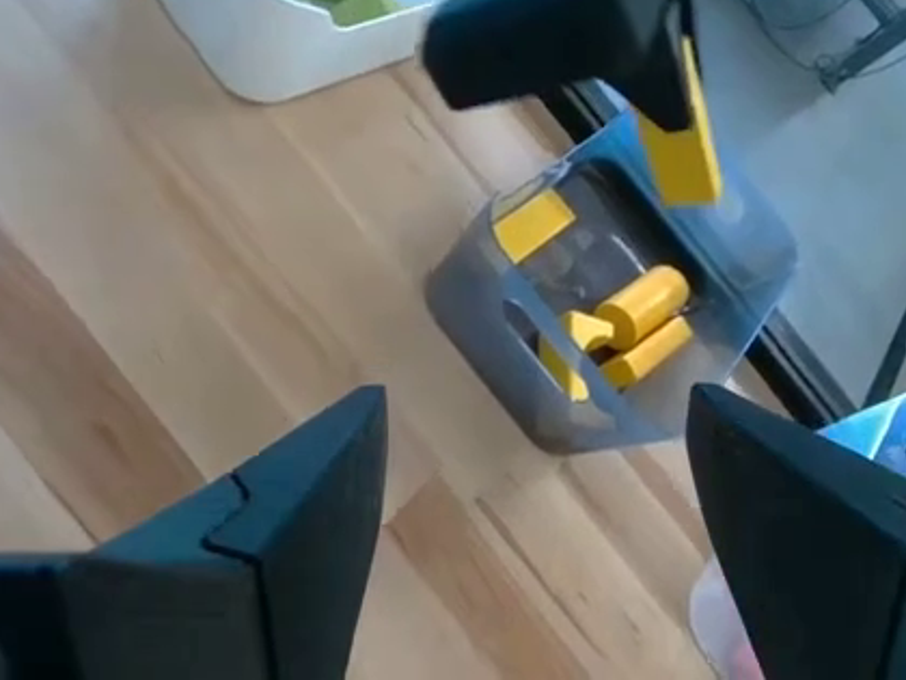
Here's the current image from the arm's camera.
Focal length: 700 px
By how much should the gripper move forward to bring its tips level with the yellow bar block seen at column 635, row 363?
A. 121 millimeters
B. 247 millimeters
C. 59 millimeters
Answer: B.
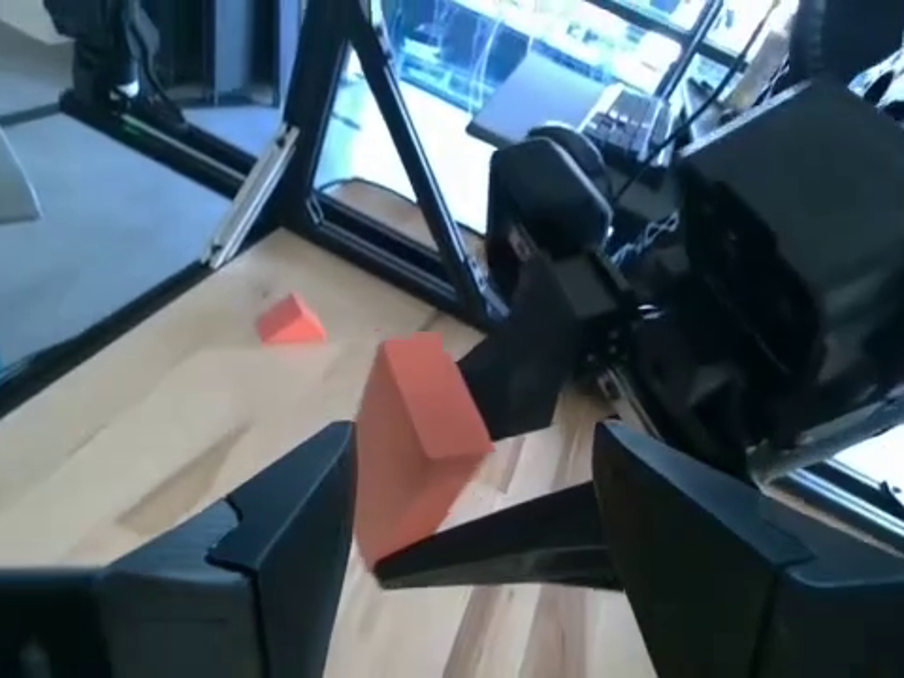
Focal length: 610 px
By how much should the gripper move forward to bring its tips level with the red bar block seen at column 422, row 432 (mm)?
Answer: 9 millimeters
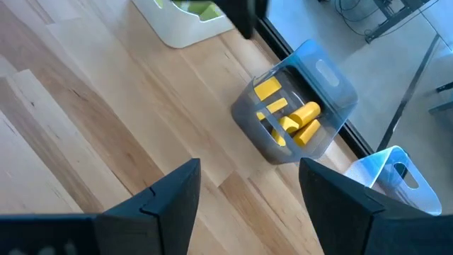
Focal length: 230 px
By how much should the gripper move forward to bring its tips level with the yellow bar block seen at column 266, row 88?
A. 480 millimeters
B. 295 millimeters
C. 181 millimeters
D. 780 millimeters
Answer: B.
